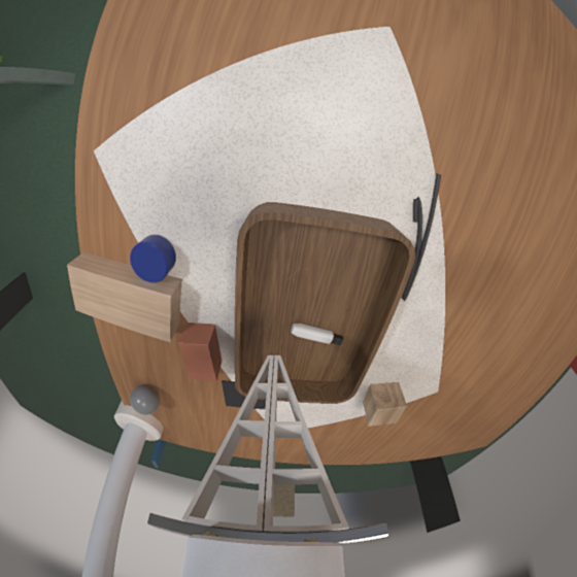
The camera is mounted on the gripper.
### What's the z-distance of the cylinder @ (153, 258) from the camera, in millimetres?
Looks like 185 millimetres.

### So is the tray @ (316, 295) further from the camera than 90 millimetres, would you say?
yes

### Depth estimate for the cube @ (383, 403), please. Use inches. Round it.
11 inches from the camera.

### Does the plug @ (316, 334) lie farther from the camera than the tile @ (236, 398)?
no

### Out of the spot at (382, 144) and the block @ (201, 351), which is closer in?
The spot at (382, 144) is closer to the camera.

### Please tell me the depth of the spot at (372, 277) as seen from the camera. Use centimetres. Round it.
21 centimetres or so.

